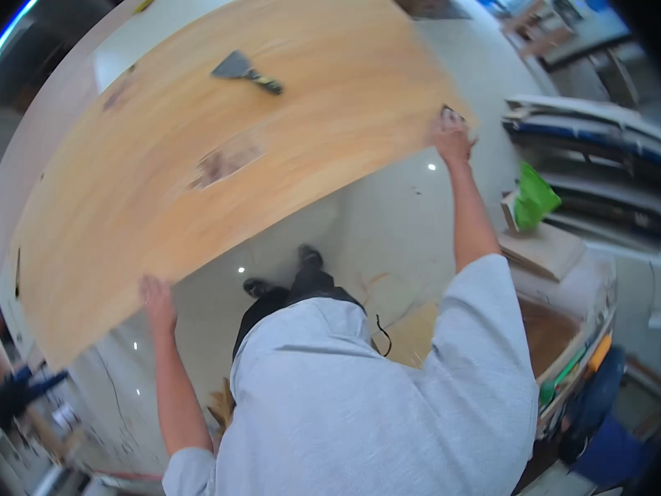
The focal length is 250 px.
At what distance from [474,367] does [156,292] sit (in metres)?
0.63

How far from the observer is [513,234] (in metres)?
1.17

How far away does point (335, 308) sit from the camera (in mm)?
512

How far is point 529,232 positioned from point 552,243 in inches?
6.10

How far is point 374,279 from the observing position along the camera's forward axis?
1397 millimetres

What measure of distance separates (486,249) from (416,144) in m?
0.31

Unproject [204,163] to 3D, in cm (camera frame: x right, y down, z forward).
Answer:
(-28.5, -19.7, 50.4)

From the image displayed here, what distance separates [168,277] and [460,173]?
26.49 inches

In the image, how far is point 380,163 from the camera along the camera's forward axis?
0.52m

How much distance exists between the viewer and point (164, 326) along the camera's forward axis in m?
0.42

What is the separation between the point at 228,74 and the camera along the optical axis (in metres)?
0.47

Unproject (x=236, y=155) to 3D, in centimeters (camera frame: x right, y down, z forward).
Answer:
(-20.5, -20.6, 50.4)

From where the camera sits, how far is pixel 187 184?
19.98 inches

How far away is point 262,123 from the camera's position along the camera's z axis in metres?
0.50

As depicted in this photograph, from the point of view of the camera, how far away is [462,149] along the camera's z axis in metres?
0.46

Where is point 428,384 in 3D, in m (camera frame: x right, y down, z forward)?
(0.099, 0.133, 0.212)
